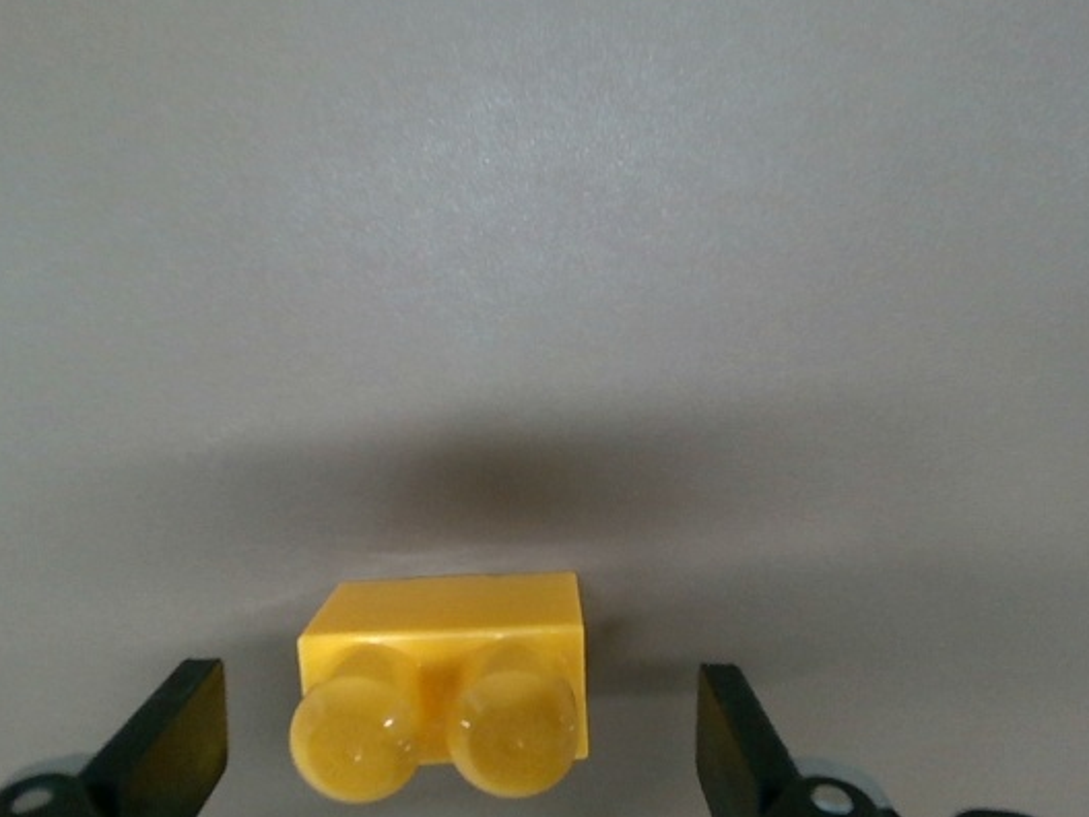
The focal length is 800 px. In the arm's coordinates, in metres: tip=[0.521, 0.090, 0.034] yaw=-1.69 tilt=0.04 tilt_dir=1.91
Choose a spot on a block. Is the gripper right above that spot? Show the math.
Block: pixel (444, 712)
Going straight down, the gripper lands at: (465, 680)
Offset right in the image ≈ -0.004 m
Offset up in the image ≈ -0.006 m
Image right, in the arm's axes = (cos(yaw), sin(yaw)) = (cos(-1.69), sin(-1.69)) = (-0.119, -0.993)
Image up, in the arm's axes = (-sin(yaw), cos(yaw)) = (0.993, -0.119)
Move = offset right × image right + offset up × image up = -0.004 × (-0.119, -0.993) + (-0.006) × (0.993, -0.119) = (-0.005, 0.005) m
Goal = tip + move = (0.521, 0.090) + (-0.005, 0.005) = (0.516, 0.095) m
Distance to move = √((-0.005)² + 0.005²) = 0.007 m
Lined up (within 0.02 m)? 0.007 < 0.02, so yes
